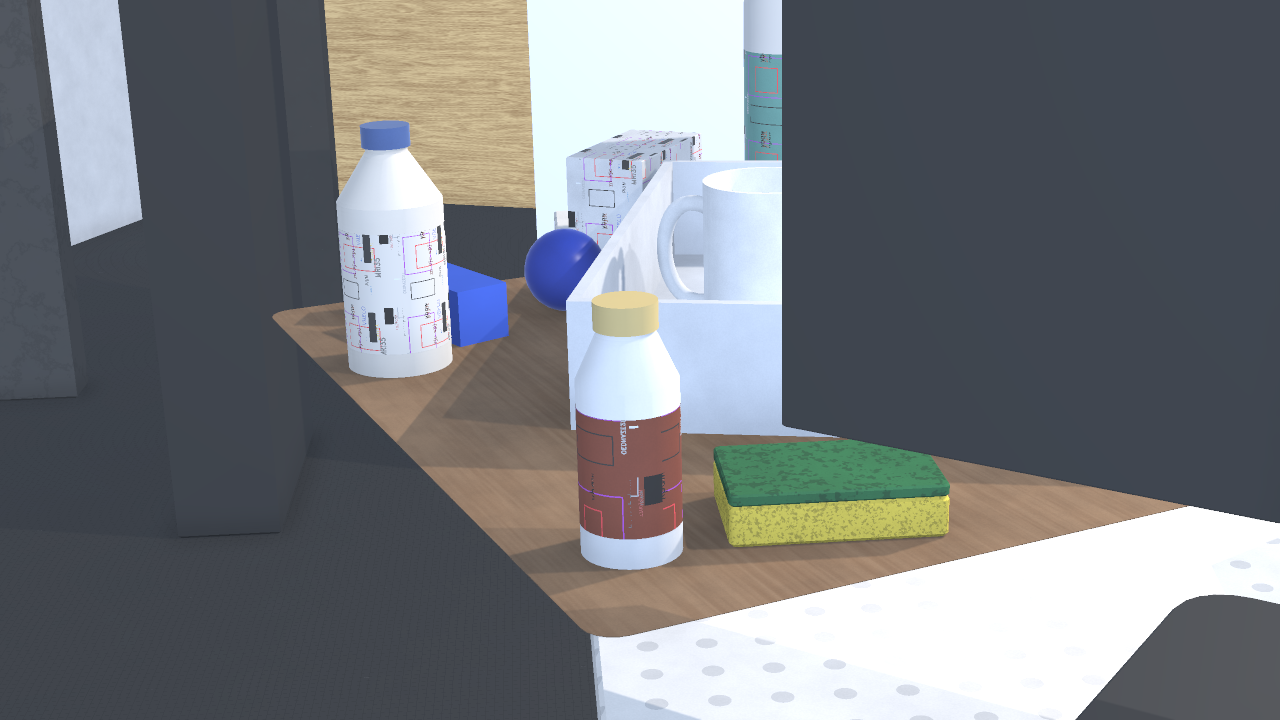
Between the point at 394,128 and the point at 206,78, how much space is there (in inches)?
50.55

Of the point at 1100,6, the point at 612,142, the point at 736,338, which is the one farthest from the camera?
the point at 612,142

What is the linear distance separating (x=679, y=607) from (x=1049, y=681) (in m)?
0.16

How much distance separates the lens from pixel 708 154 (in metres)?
2.47

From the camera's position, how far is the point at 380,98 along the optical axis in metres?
4.46

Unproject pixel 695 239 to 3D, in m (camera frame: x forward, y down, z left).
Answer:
(1.347, -0.092, -0.043)

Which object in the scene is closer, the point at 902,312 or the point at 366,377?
the point at 902,312

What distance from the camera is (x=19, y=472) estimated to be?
2.71 m

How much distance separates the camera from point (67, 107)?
4.09 metres

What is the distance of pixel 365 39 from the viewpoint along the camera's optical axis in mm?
4428

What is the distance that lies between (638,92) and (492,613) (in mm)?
755

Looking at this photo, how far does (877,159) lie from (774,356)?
0.923 ft

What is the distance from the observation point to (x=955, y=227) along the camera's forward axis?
672 millimetres

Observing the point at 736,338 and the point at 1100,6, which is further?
the point at 736,338

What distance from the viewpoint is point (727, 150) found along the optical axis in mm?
2472

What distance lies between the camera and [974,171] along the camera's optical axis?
661mm

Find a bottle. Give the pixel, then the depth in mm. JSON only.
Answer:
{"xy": [393, 260], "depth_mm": 1061}

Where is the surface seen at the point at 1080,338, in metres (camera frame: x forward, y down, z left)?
(0.655, -0.008, -0.164)
